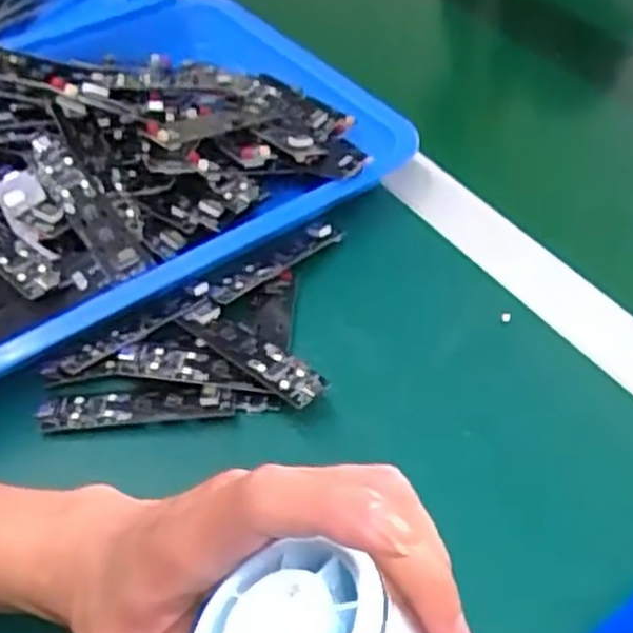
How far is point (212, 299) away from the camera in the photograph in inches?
17.18

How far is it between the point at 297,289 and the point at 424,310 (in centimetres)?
7.2

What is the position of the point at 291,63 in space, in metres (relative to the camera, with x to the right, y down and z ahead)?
(-0.016, -0.179, 0.585)

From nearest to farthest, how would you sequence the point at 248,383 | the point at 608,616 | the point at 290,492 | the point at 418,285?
the point at 290,492 → the point at 608,616 → the point at 248,383 → the point at 418,285

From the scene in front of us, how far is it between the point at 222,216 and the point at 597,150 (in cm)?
114.7

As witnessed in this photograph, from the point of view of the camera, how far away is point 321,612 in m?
0.21

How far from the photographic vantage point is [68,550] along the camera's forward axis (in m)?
0.28

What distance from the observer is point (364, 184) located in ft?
1.58

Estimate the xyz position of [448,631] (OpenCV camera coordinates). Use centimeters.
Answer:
(3.6, 8.7, 21.9)

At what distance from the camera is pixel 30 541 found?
0.957ft

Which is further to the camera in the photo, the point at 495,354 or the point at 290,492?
the point at 495,354

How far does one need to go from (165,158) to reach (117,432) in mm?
166

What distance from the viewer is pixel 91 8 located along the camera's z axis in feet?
2.30

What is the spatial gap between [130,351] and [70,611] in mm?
157

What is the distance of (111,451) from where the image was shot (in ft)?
1.31

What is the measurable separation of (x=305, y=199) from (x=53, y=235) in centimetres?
13.6

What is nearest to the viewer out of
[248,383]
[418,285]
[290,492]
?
[290,492]

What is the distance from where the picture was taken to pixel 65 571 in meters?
0.28

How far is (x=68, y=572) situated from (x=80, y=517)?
0.02 meters

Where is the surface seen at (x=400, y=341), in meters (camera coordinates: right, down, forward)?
(0.046, 0.014, 0.432)

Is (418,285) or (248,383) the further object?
(418,285)

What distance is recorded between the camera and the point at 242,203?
46.7cm
